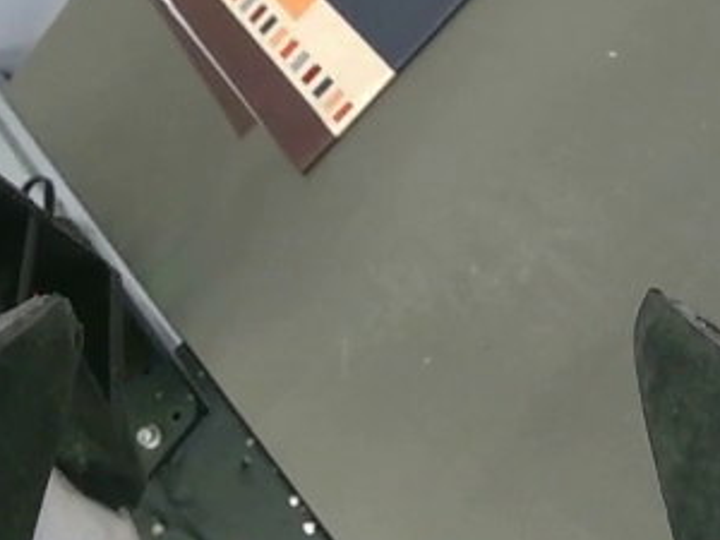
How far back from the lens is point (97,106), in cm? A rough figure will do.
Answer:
Approx. 68cm.
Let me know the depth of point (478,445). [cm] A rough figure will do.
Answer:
Approx. 47cm.
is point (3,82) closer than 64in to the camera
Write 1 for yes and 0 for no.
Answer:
1
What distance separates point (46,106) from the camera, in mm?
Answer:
Approx. 709mm.
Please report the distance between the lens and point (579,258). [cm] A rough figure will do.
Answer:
Approx. 46cm.
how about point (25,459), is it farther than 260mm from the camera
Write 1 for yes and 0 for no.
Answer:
0
